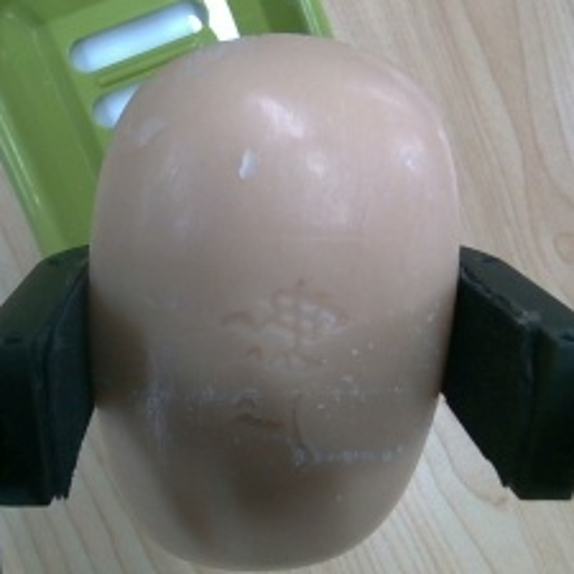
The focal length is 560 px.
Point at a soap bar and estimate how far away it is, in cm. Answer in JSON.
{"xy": [276, 225], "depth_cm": 7.2}
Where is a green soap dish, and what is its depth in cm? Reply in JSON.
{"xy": [65, 31], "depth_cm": 16.8}
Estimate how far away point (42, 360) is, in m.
0.068
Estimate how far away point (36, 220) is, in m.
0.142
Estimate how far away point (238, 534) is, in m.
0.086
